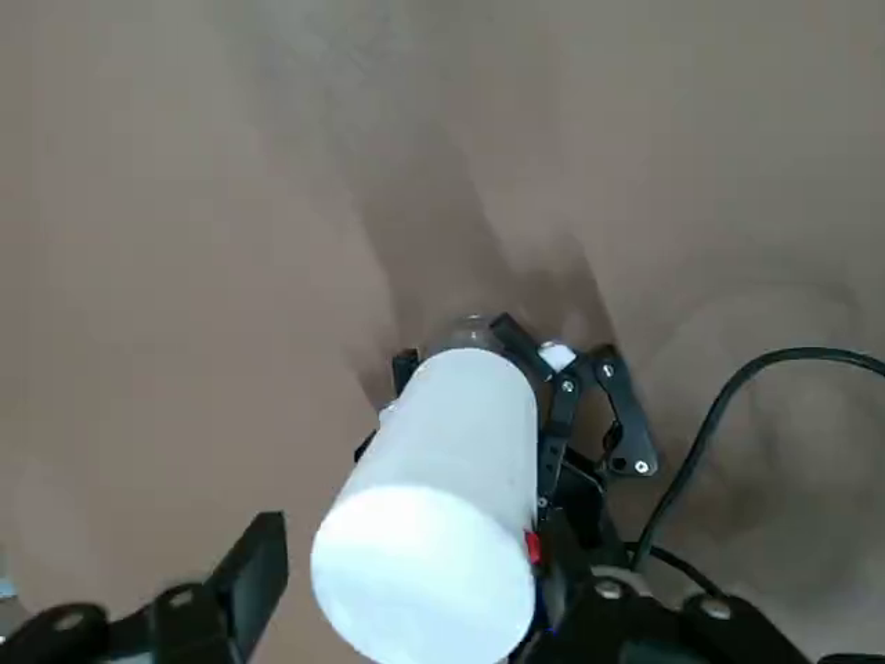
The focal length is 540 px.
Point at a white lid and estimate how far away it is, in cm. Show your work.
Location: (422, 581)
Edges: (311, 574), (531, 574)
Size in the image = 531 - 311 = 220 px
True size ~ 5.6 cm
Depth = focal length * true size / size in the image = 540 * 5.6 / 220 = 13.7 cm
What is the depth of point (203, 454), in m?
0.333
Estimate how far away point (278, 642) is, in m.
0.372
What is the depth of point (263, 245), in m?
0.291
